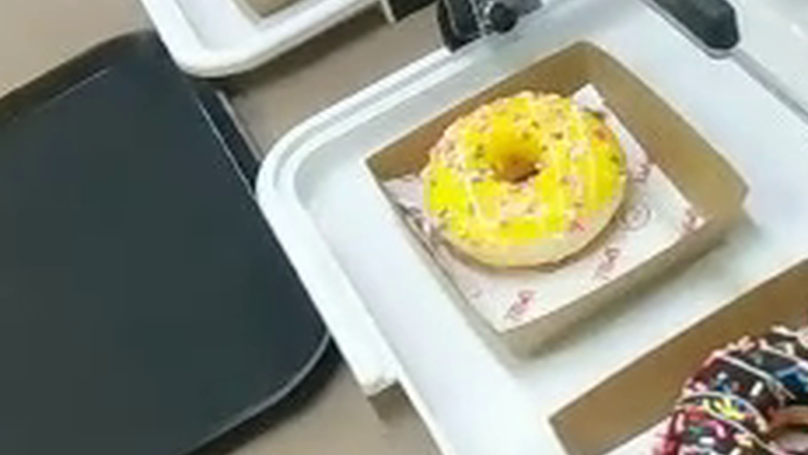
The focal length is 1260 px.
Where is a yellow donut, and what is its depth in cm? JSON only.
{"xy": [529, 173], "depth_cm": 58.7}
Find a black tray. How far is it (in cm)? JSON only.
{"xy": [71, 309], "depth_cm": 64.9}
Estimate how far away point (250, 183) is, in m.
0.67
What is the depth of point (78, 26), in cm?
84.2
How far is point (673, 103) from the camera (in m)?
0.62
